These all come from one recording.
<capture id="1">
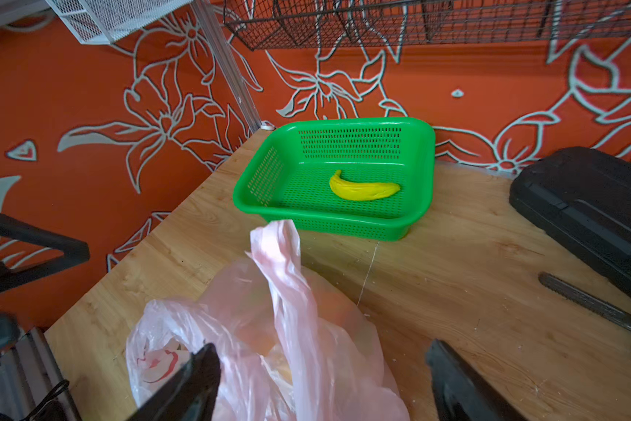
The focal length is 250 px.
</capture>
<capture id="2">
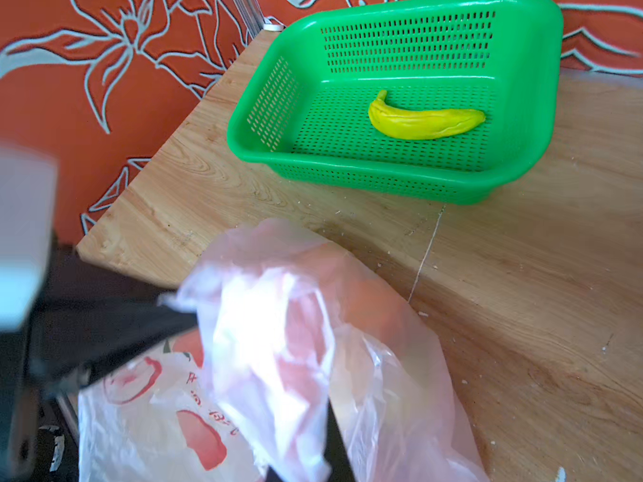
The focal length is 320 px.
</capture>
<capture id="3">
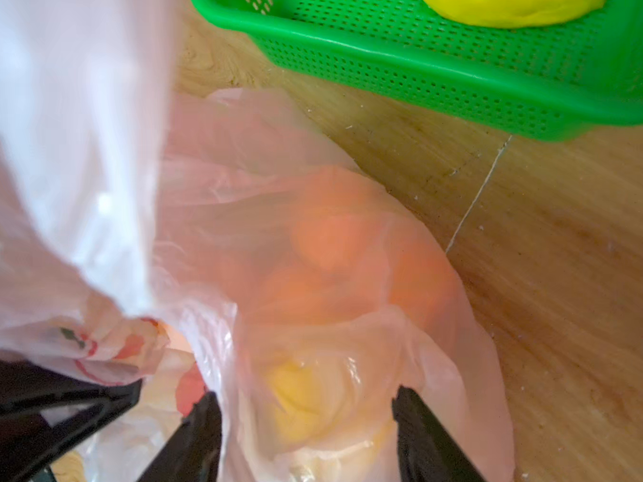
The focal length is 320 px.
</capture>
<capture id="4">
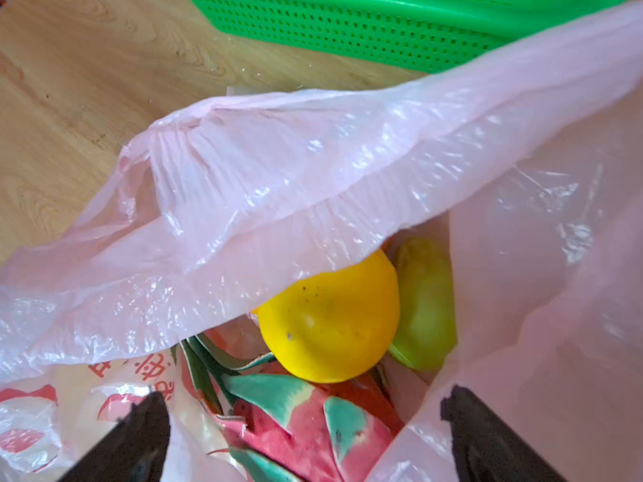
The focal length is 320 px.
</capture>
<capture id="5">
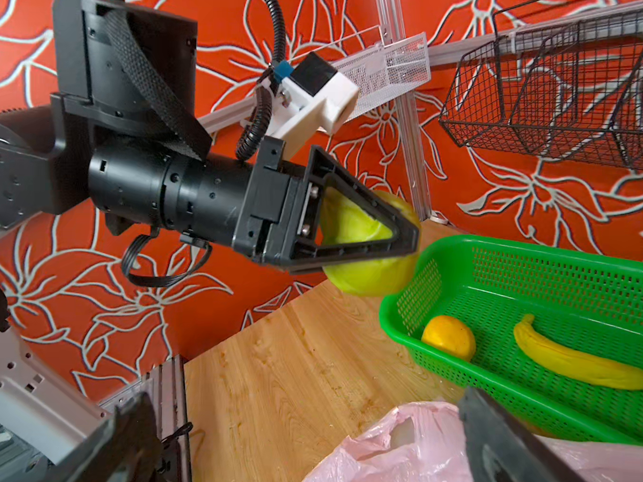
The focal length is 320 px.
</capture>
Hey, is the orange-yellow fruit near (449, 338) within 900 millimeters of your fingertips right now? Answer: yes
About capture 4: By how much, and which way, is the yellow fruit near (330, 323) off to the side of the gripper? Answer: Relative to the jaws, the side-to-side position of the yellow fruit near (330, 323) is 11 millimeters right.
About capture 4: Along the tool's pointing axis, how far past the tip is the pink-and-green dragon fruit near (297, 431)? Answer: The axial distance from the jaws to the pink-and-green dragon fruit near (297, 431) is 39 millimeters.
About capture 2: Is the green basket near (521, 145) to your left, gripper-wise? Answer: no
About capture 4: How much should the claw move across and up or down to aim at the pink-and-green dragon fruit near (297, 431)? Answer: You point straight at the pink-and-green dragon fruit near (297, 431) after moving 4 millimeters left and 74 millimeters down.
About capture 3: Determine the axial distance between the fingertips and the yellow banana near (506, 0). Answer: The forward distance from the fingertips along the approach axis to the yellow banana near (506, 0) is 243 millimeters.
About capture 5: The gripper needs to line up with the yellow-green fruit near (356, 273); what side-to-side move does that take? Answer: The side-to-side move that centers the gripper on the yellow-green fruit near (356, 273) is 32 millimeters right.
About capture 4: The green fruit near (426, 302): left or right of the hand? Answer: In the photo, the green fruit near (426, 302) is found to the right of the gripper.
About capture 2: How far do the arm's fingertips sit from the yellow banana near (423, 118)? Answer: Distance from the claw tips to the yellow banana near (423, 118) is estimated at 393 millimeters.
